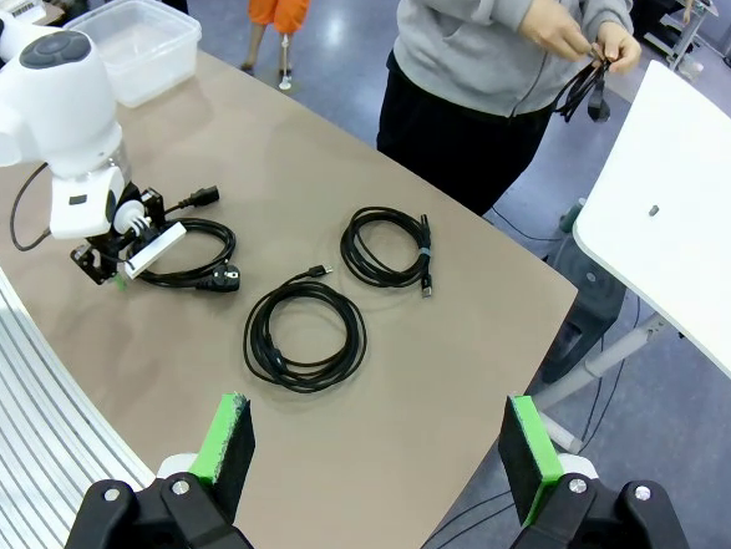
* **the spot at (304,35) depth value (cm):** 253.6
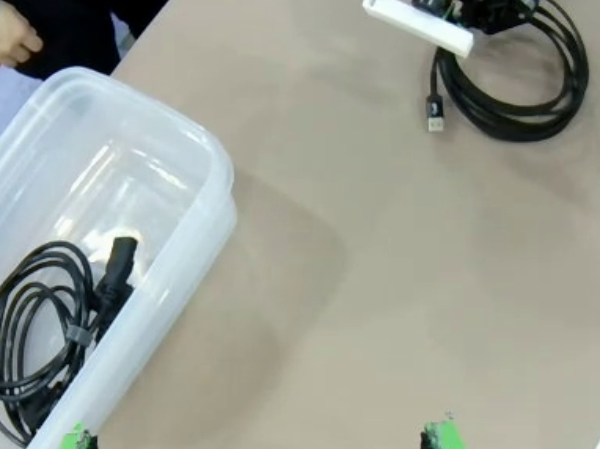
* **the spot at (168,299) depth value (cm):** 43.4
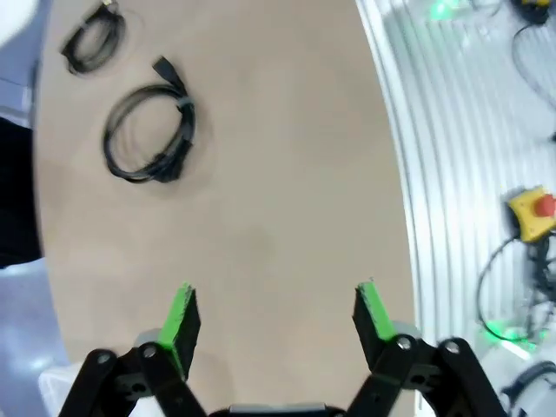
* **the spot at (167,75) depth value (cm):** 39.8
